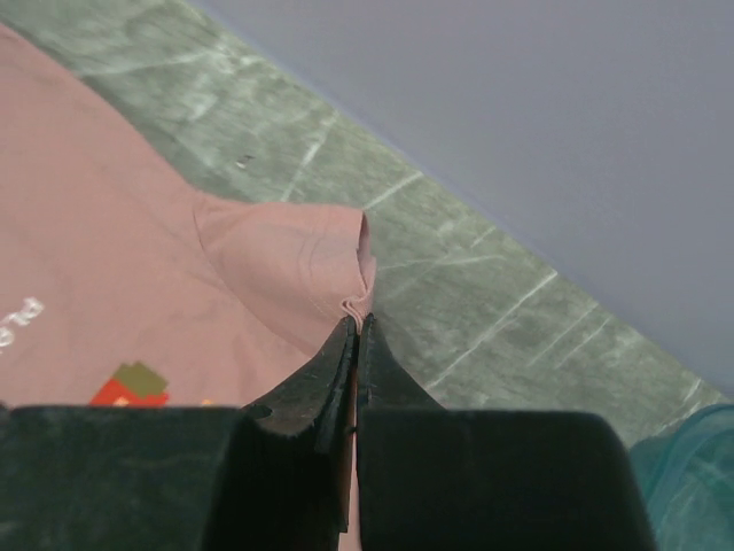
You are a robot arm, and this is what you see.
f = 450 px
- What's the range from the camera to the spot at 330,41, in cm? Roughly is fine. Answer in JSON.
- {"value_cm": 34}
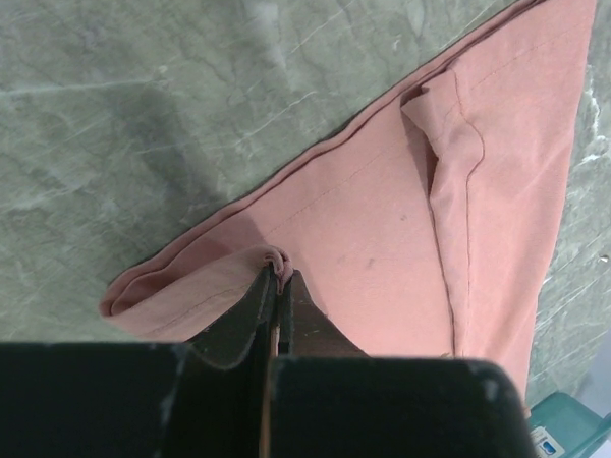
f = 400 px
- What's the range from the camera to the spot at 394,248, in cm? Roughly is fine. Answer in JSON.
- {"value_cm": 24}
